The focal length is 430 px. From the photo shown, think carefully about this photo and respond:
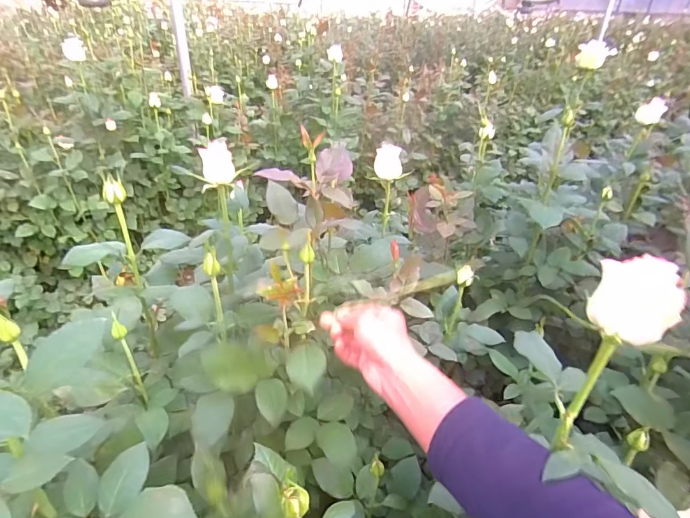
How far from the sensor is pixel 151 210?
1.518 m

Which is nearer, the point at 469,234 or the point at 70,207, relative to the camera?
the point at 469,234

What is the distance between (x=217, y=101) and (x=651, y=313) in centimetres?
148.5

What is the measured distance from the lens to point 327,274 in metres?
0.619

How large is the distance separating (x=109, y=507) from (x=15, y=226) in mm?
1260

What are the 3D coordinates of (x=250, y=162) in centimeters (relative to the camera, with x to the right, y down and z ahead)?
(-35.9, -36.6, 162.4)

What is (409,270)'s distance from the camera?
618 mm

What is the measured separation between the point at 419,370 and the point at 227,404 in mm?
244

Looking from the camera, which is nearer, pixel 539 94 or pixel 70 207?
pixel 70 207

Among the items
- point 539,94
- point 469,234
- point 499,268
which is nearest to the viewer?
point 469,234

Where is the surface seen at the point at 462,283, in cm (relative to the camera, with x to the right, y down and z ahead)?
(17.1, 3.6, 62.0)

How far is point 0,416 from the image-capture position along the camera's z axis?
0.246 metres

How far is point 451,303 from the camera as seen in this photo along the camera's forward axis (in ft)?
2.178

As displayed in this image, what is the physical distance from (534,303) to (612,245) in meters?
0.187

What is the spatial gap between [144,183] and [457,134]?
1.394m

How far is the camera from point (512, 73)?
2362mm

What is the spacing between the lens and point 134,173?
1.405 m

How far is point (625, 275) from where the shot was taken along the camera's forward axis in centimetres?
28.7

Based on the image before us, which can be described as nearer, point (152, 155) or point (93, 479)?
point (93, 479)

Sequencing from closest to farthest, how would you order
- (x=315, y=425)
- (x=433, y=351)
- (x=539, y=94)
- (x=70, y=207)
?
(x=315, y=425) < (x=433, y=351) < (x=70, y=207) < (x=539, y=94)

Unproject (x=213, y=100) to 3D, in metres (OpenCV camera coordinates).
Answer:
(-0.457, -0.549, 1.476)

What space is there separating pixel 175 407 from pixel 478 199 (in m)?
0.718

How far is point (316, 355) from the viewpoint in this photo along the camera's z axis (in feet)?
1.523
